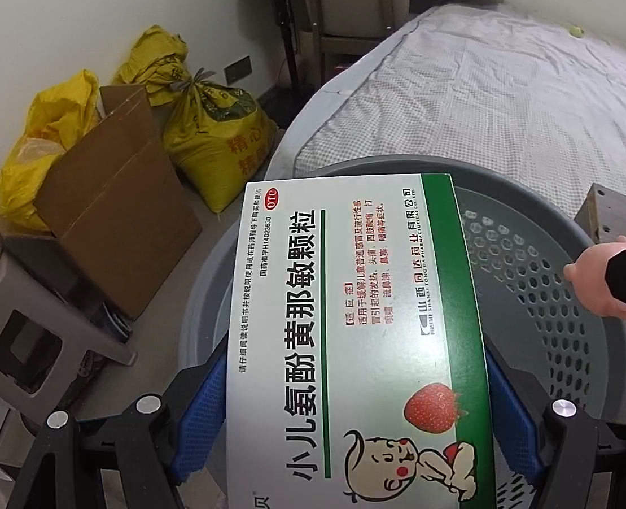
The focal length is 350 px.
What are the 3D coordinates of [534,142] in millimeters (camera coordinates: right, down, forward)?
(329, -170, 424)

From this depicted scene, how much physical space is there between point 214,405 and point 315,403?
29mm

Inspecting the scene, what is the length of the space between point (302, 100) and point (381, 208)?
60.17 inches

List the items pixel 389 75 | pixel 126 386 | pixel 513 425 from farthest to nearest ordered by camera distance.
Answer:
pixel 126 386, pixel 389 75, pixel 513 425

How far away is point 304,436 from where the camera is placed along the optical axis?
8.8 centimetres

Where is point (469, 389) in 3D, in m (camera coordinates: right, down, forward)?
(0.044, 0.040, 0.087)

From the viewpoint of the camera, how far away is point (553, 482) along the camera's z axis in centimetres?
4.4

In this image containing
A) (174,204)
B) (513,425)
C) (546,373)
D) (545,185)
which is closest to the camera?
(513,425)

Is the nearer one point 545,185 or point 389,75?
point 545,185

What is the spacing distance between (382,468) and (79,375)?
1.015 metres

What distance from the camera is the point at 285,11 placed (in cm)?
112.0

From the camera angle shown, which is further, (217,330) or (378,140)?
(378,140)

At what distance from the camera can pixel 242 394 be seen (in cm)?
9.5

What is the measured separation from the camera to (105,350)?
0.788 metres

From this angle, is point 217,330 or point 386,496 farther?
point 217,330

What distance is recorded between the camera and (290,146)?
1.635 feet

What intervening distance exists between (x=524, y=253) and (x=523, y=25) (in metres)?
1.148

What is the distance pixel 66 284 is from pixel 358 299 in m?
1.229

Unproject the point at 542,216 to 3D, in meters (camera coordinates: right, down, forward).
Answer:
(0.156, -0.026, 0.198)

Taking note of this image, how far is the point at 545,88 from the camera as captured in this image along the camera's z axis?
53.5 centimetres

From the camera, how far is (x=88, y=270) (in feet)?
2.465

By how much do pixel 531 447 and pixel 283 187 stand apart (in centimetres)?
11.5

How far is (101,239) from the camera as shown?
764mm
